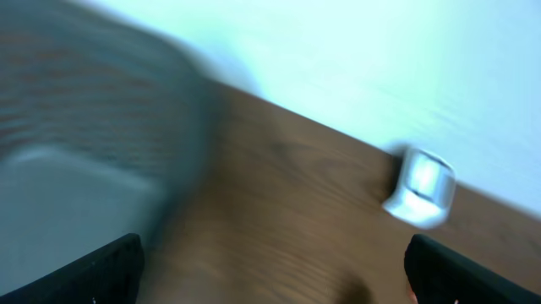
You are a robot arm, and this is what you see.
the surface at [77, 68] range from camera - 427 millimeters.
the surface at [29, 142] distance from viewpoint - 368 millimeters.
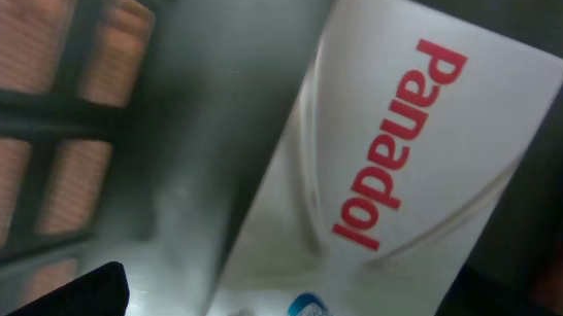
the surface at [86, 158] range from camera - 84 millimeters.
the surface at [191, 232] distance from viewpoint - 107 millimeters.
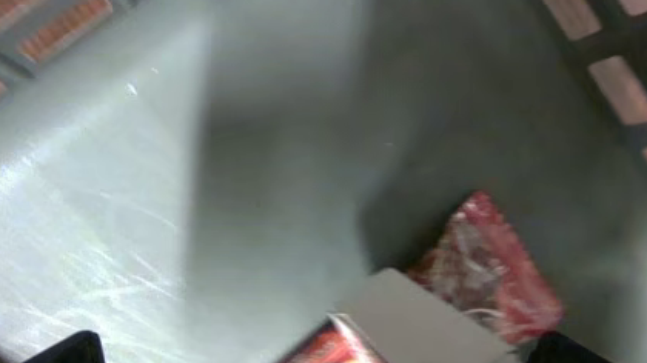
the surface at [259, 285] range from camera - 167 millimeters.
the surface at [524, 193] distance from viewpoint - 186 millimeters.
